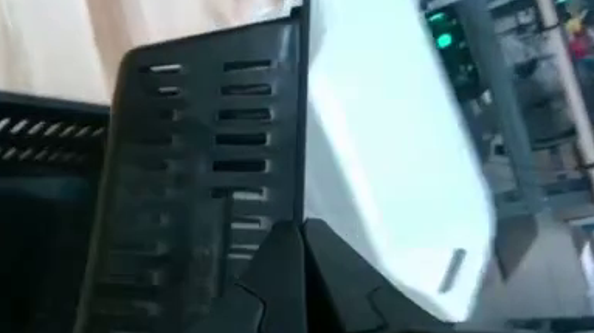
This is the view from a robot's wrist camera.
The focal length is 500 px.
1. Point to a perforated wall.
(202, 262)
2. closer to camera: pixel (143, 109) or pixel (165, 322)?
Pixel (165, 322) is the nearer one.
